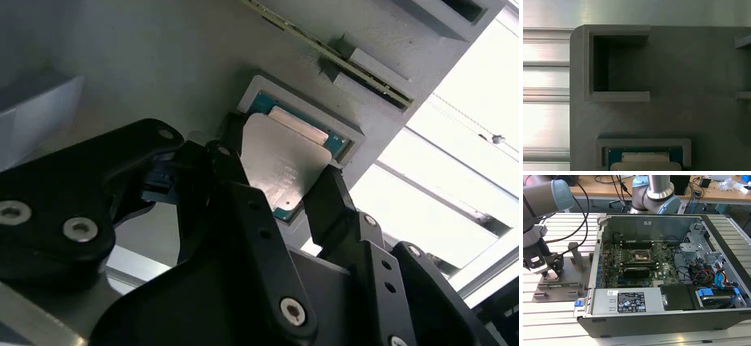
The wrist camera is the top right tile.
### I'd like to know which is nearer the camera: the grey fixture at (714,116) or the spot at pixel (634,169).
spot at pixel (634,169)

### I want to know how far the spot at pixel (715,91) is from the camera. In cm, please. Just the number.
16

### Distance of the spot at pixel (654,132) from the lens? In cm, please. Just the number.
16

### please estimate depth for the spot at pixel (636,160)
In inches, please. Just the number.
6

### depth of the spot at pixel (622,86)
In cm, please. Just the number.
16

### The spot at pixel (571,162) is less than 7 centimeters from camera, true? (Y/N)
N

